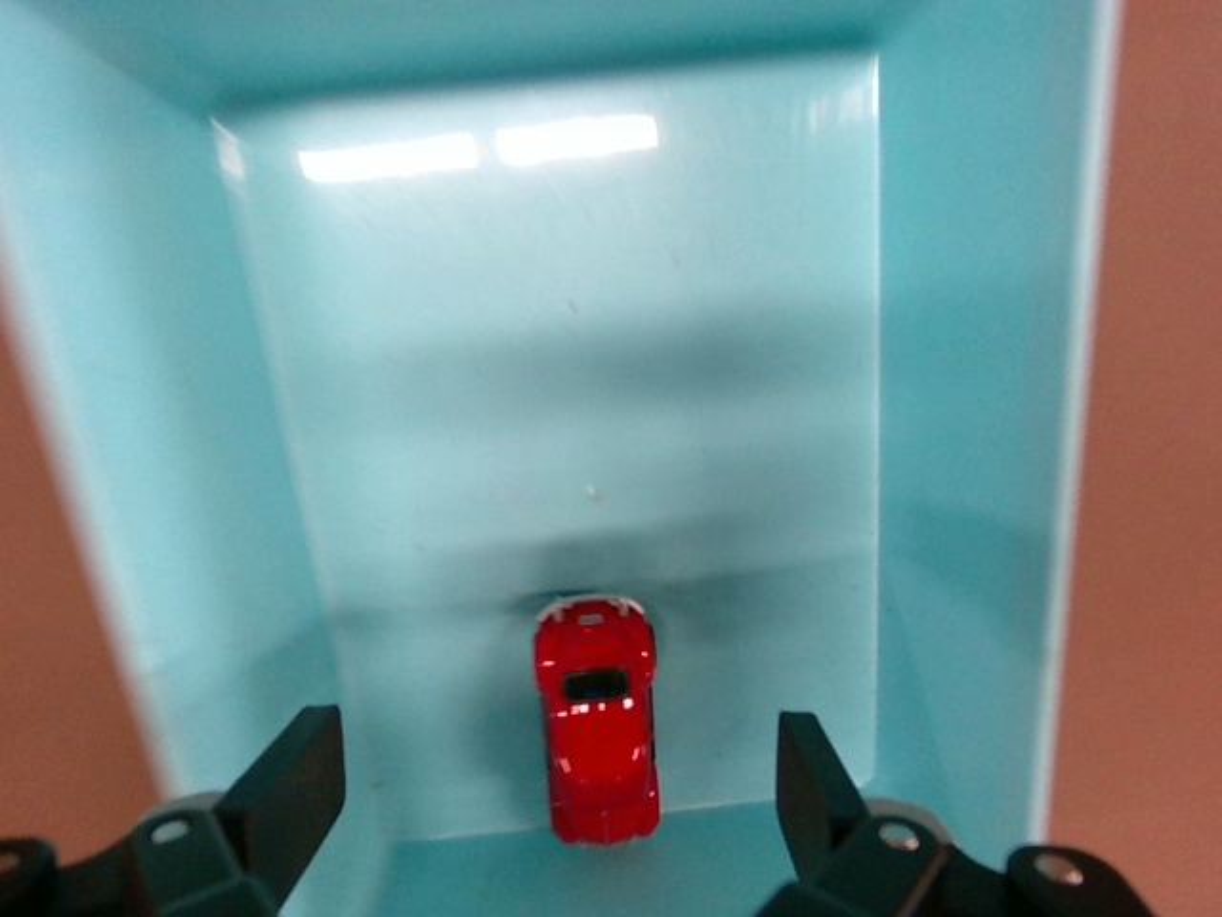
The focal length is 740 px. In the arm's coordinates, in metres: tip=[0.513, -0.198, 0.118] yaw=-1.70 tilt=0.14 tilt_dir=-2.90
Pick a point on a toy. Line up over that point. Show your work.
Toy: at (596, 650)
Spot straight below the gripper: (566, 537)
Offset right in the picture ~ 0.009 m
Offset up in the picture ~ -0.030 m
Picture right, in the arm's axes = (cos(yaw), sin(yaw)) = (cos(-1.70), sin(-1.70)) = (-0.129, -0.992)
Picture up, in the arm's axes = (-sin(yaw), cos(yaw)) = (0.992, -0.129)
Move = offset right * picture right + offset up * picture up = 0.009 * (-0.129, -0.992) + (-0.030) * (0.992, -0.129) = (-0.031, -0.005) m
Goal = tip + move = (0.513, -0.198) + (-0.031, -0.005) = (0.482, -0.203) m
Distance to move = sqrt((-0.031)**2 + (-0.005)**2) = 0.031 m
Lined up already (within 0.02 m)? 0.031 >= 0.02, so no
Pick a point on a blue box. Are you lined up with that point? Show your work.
Blue box: at (434, 319)
Spot straight below the gripper: (566, 537)
Offset right in the picture ~ -0.044 m
Offset up in the picture ~ 0.083 m
Picture right, in the arm's axes = (cos(yaw), sin(yaw)) = (cos(-1.70), sin(-1.70)) = (-0.129, -0.992)
Picture up, in the arm's axes = (-sin(yaw), cos(yaw)) = (0.992, -0.129)
Move = offset right * picture right + offset up * picture up = -0.044 * (-0.129, -0.992) + 0.083 * (0.992, -0.129) = (0.088, 0.033) m
Goal = tip + move = (0.513, -0.198) + (0.088, 0.033) = (0.601, -0.165) m
Distance to move = sqrt(0.088**2 + 0.033**2) = 0.094 m
Lined up (within 0.02 m)? 0.094 >= 0.02, so no
